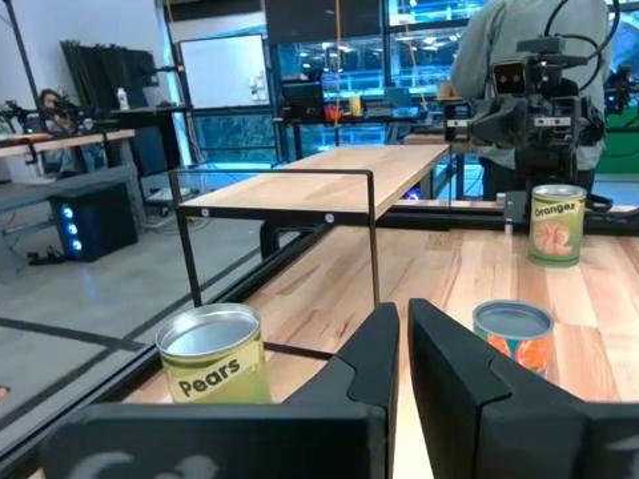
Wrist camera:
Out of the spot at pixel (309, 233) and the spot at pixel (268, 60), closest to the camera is the spot at pixel (309, 233).
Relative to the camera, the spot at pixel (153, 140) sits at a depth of 4.1 meters.
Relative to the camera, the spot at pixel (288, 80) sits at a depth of 3.9 meters.
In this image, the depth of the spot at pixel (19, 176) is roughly 3.4 meters.
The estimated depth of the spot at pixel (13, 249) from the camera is 3.4 meters.
